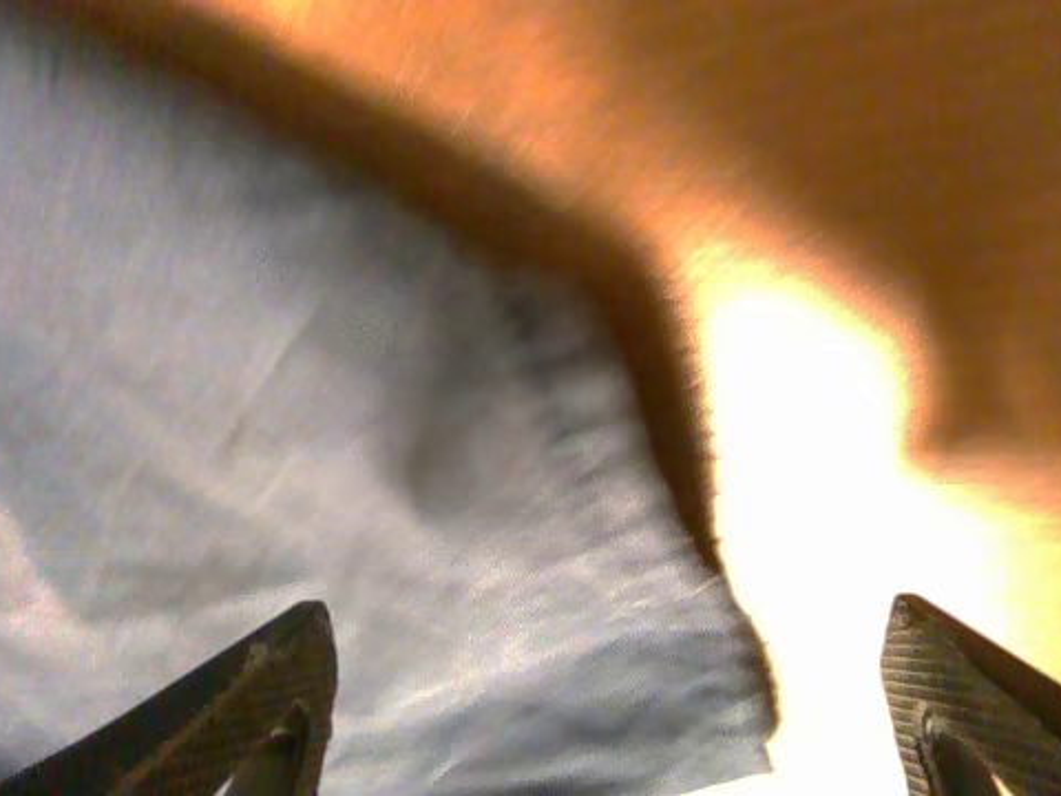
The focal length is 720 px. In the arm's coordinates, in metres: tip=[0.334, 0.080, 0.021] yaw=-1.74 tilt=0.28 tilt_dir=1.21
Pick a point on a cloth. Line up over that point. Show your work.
Cloth: pixel (253, 412)
Spot straight below the gripper: (658, 520)
Gap right in the image ~ -0.084 m
Gap up in the image ~ 0.010 m
Image right, in the arm's axes = (cos(yaw), sin(yaw)) = (cos(-1.74), sin(-1.74)) = (-0.168, -0.986)
Image up, in the arm's axes = (-sin(yaw), cos(yaw)) = (0.986, -0.168)
Move = gap right * image right + gap up * image up = -0.084 * (-0.168, -0.986) + 0.010 * (0.986, -0.168) = (0.024, 0.081) m
New position = tip + move = (0.334, 0.080) + (0.024, 0.081) = (0.358, 0.161) m
Length of the move = sqrt(0.024**2 + 0.081**2) = 0.084 m
Lined up to begin with (within 0.02 m)? 0.084 >= 0.02, so no
